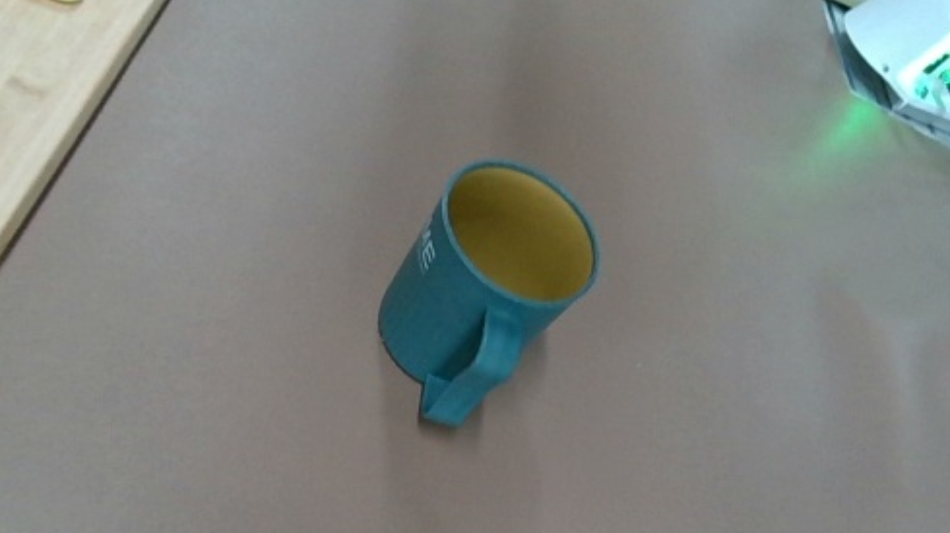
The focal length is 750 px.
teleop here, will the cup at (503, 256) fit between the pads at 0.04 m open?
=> Nope
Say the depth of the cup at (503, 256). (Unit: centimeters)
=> Close to 39.5 cm.
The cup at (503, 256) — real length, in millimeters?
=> Somewhere around 121 mm.
